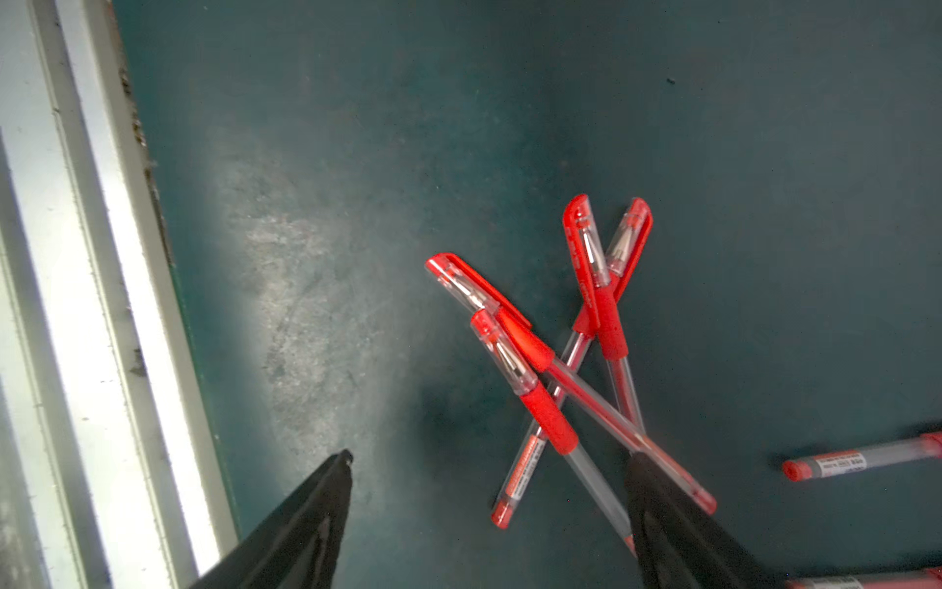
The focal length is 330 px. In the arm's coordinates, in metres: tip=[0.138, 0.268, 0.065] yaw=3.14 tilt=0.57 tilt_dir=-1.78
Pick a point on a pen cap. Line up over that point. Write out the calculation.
Pen cap: at (518, 373)
Spot straight below the gripper: (466, 420)
Gap right in the image ≈ 0.023 m
Gap up in the image ≈ 0.020 m
Image right, in the arm's axes = (cos(yaw), sin(yaw)) = (cos(3.14), sin(3.14)) = (-1.000, 0.002)
Image up, in the arm's axes = (-sin(yaw), cos(yaw)) = (-0.002, -1.000)
Move = gap right × image right + gap up × image up = 0.023 × (-1.000, 0.002) + 0.020 × (-0.002, -1.000) = (-0.023, -0.020) m
Target = tip + move = (0.138, 0.268) + (-0.023, -0.020) = (0.115, 0.248) m
Length of the move = √((-0.023)² + (-0.020)²) = 0.030 m
Lined up before moving (within 0.02 m)? 0.030 ≥ 0.02, so no
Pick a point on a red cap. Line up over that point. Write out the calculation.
Red cap: at (796, 471)
Spot straight below the gripper: (466, 420)
Gap right in the image ≈ 0.164 m
Gap up in the image ≈ -0.028 m
Image right, in the arm's axes = (cos(yaw), sin(yaw)) = (cos(3.14), sin(3.14)) = (-1.000, 0.002)
Image up, in the arm's axes = (-sin(yaw), cos(yaw)) = (-0.002, -1.000)
Move = gap right × image right + gap up × image up = 0.164 × (-1.000, 0.002) + (-0.028) × (-0.002, -1.000) = (-0.164, 0.028) m
Target = tip + move = (0.138, 0.268) + (-0.164, 0.028) = (-0.026, 0.296) m
Length of the move = √((-0.164)² + 0.028²) = 0.166 m
Lined up before moving (within 0.02 m)? 0.166 ≥ 0.02, so no
